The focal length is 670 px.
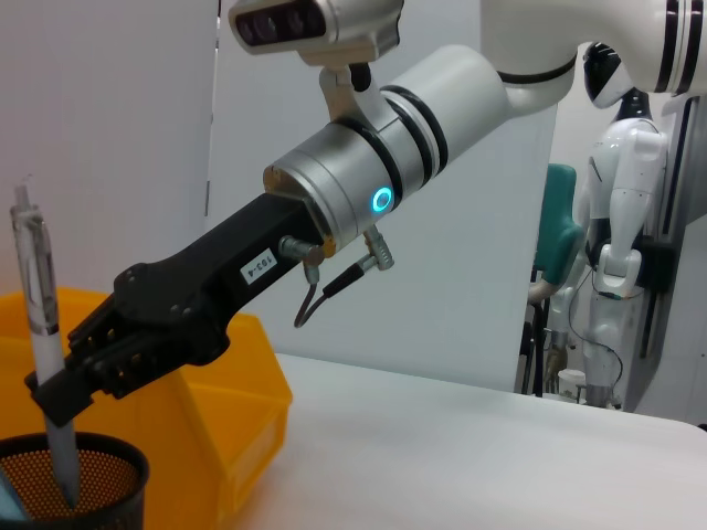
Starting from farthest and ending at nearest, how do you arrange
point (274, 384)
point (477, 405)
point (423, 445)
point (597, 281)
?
point (597, 281) → point (477, 405) → point (423, 445) → point (274, 384)

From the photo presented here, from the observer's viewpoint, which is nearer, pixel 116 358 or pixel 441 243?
pixel 116 358

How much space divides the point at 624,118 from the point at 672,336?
0.64 metres

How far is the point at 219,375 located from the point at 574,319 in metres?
1.74

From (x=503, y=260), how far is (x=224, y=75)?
0.39 m

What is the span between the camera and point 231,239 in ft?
1.09

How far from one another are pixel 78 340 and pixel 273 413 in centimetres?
20.4

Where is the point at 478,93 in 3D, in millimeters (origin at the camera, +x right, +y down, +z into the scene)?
(75, -98, 379)

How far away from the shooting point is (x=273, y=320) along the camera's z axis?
0.84 meters

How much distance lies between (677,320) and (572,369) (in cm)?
41.6

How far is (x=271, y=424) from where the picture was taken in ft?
1.60

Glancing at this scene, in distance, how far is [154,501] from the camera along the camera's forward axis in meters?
0.41

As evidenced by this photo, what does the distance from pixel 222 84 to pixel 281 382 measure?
42.4cm

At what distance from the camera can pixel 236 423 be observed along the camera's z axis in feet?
1.68

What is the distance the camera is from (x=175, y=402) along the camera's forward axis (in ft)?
1.28

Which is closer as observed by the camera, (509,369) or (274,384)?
(274,384)

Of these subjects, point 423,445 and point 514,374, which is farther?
point 514,374

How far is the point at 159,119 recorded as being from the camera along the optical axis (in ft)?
2.27

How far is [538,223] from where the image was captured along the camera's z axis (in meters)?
0.77

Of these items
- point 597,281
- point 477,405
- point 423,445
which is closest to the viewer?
point 423,445

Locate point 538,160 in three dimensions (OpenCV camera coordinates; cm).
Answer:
(21.8, -12.1, 76.4)

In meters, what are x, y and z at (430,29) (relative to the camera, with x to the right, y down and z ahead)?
(0.094, -0.265, 0.751)

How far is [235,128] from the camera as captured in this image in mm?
808
